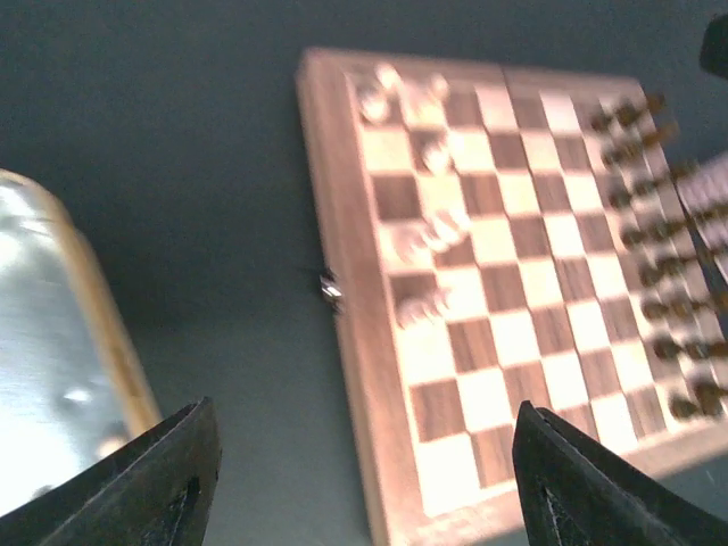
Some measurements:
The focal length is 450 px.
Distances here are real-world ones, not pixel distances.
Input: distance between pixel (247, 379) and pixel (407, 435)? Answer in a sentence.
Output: A straight line from pixel (247, 379) to pixel (407, 435) would be 3.5 inches long.
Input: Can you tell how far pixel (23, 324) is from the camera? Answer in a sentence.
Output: The depth of pixel (23, 324) is 8.1 inches.
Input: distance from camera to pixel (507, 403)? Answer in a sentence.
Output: The camera sees pixel (507, 403) at a depth of 10.0 inches.
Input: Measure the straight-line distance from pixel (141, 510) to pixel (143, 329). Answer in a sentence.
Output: The distance from pixel (141, 510) to pixel (143, 329) is 7.0 inches.
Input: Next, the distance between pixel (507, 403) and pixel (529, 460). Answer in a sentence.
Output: As the crow flies, pixel (507, 403) to pixel (529, 460) is 7.1 inches.
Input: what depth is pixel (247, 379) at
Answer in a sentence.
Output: Pixel (247, 379) lies at roughly 9.2 inches from the camera.
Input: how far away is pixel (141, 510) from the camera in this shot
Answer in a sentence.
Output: From the viewpoint of this photo, pixel (141, 510) is 2.5 inches away.
